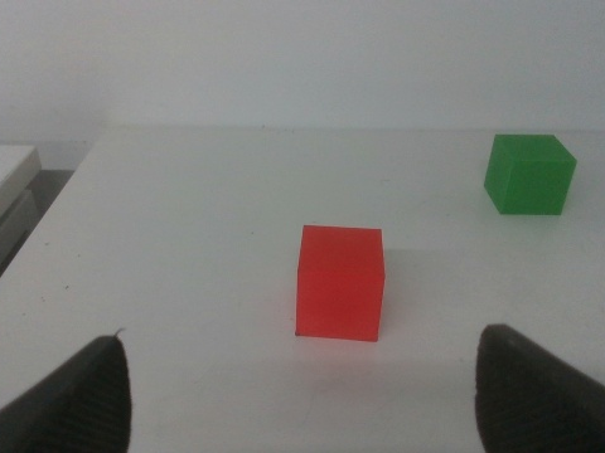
### Which way does the small matte green cube at (x=530, y=174) travel if it's shoved inward, toward the photo's middle, right or left?
left

### Suppose a robot drags the small matte green cube at (x=530, y=174) a little to the right. Relative to the image, is that toward the centre or away from the centre?
away from the centre

